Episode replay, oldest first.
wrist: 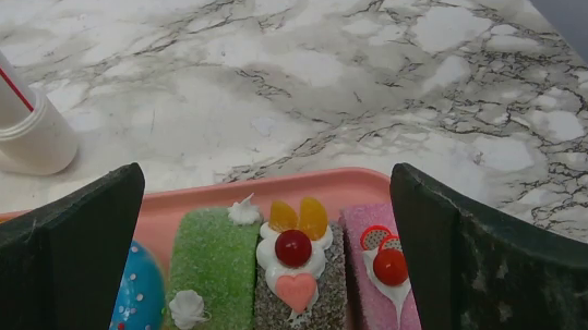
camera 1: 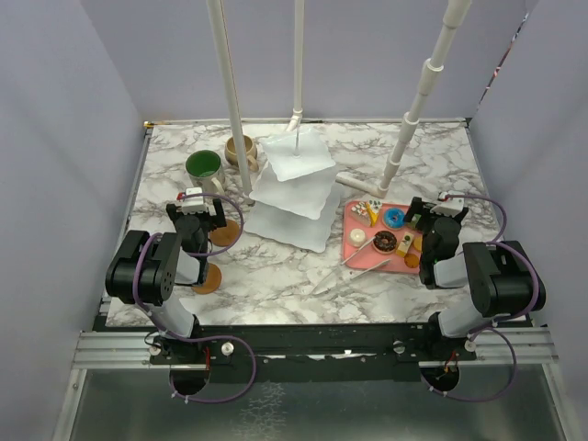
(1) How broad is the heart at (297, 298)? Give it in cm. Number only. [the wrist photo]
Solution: 1.3
